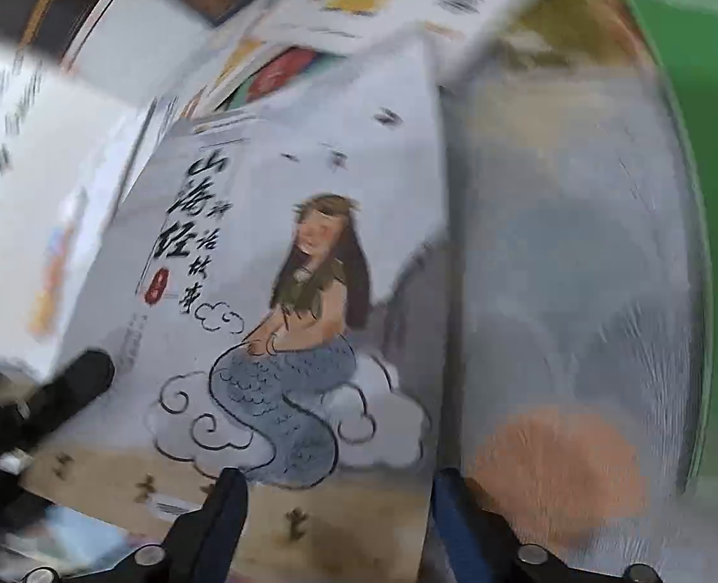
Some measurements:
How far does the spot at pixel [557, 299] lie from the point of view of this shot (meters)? about 0.104 meters
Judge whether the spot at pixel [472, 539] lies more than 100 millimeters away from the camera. nope
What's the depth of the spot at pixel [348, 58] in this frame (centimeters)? about 18.2 centimeters
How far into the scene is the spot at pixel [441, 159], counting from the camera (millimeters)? about 142 millimeters
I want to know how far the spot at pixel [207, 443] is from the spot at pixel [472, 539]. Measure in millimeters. about 93 millimeters
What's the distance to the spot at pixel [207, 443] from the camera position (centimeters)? about 12.2 centimeters
